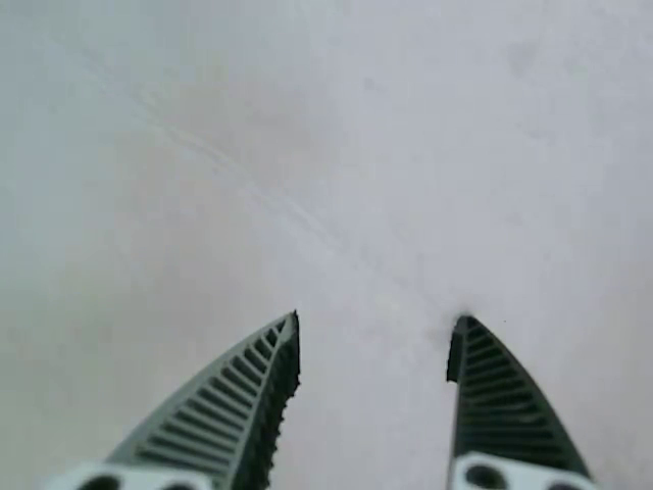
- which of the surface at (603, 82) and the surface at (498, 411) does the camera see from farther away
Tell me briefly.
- That's the surface at (603, 82).
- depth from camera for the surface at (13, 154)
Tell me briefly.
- Roughly 27.7 cm from the viewpoint.
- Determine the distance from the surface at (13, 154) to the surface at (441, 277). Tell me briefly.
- Straight line: 26.1 cm.
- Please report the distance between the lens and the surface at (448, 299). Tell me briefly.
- The surface at (448, 299) sits about 24.7 cm away.
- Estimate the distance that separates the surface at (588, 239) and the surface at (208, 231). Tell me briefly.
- Roughly 20.7 cm in a straight line.
